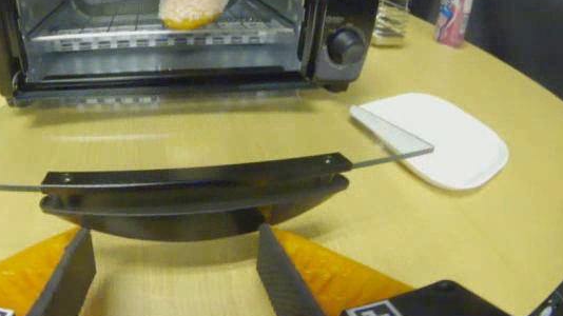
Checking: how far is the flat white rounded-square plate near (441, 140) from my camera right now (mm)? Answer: I'd say 307 millimeters.
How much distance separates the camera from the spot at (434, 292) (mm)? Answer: Approximately 91 millimeters.
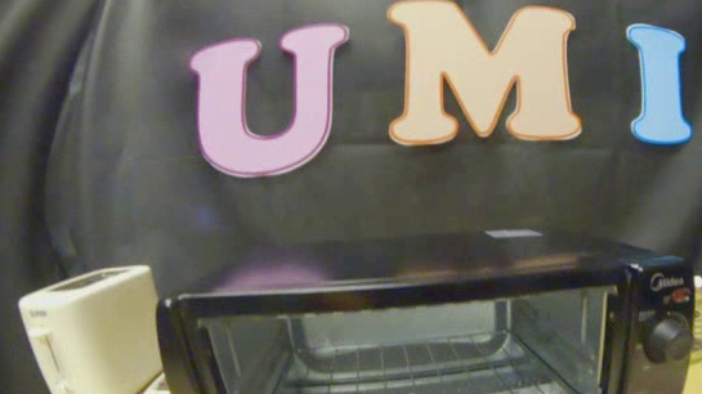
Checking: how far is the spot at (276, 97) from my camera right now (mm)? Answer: I'd say 758 millimeters.
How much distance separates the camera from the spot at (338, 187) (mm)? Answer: Approximately 737 millimeters.
